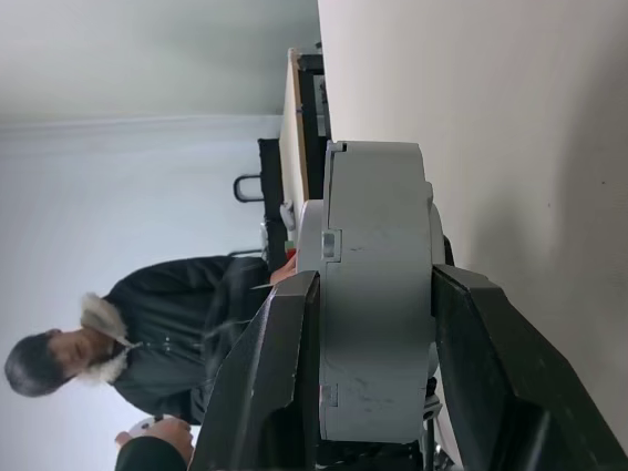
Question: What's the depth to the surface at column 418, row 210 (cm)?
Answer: It's roughly 10.0 cm from the lens.

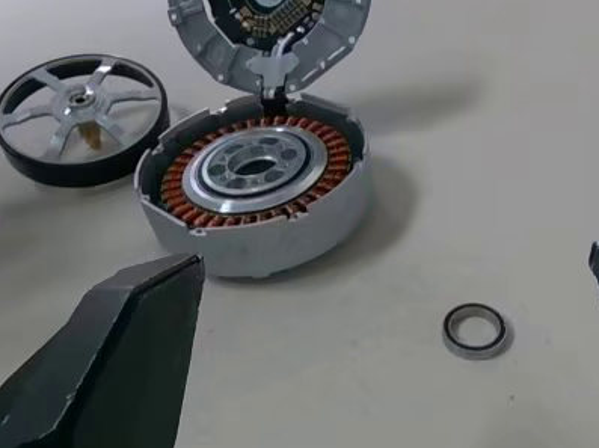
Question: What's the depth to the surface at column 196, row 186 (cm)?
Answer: It's roughly 23.1 cm from the lens.

